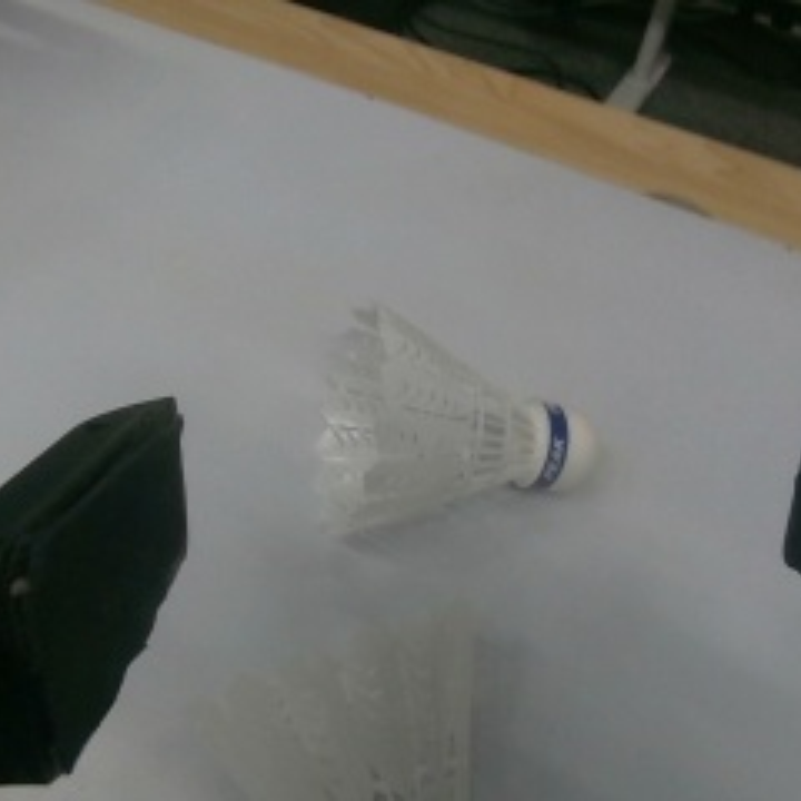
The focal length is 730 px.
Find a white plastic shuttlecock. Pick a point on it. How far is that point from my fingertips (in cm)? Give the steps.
Where the fingertips would meet: pixel (470, 442), depth ≈ 11.2 cm
White plastic shuttlecock: pixel (348, 729), depth ≈ 17.8 cm
Forward = object depth - fingertip depth = 17.8 - 11.2 = 6.6 cm
Right of the fingertips ≈ -2.5 cm
Down from the fingertips ≈ 7.5 cm
Total distance = sqrt(forward^2 + right^2 + down^2) = sqrt(6.6^2 + (-2.5)^2 + 7.5^2) = 10.3 cm
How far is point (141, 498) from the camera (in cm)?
8.0
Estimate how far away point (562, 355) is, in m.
0.259
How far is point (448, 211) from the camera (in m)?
0.302
